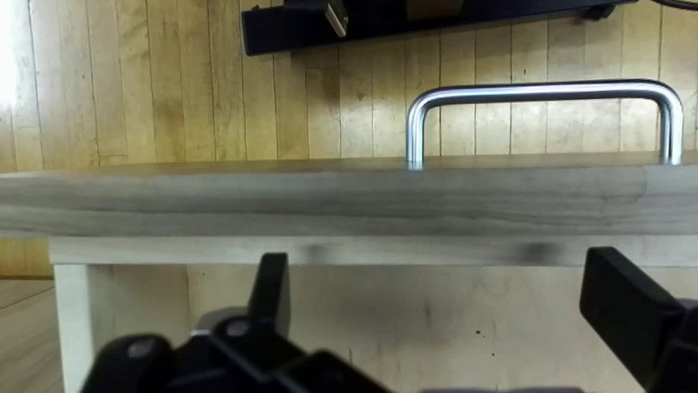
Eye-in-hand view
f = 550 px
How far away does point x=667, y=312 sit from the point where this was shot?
About 12.6 cm.
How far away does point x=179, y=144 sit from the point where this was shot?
About 100.4 cm.
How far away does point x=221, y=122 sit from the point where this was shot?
About 99.5 cm.
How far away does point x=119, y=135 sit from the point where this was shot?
About 101.9 cm.
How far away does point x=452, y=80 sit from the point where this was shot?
About 95.0 cm.
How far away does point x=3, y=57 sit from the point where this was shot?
About 105.0 cm.
